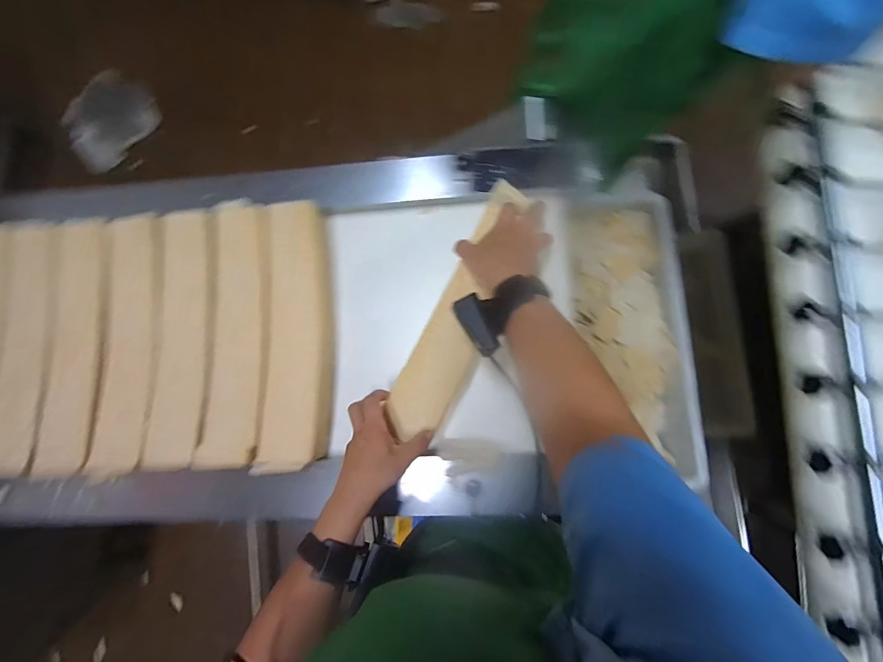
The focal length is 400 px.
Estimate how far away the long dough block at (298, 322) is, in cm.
56.8
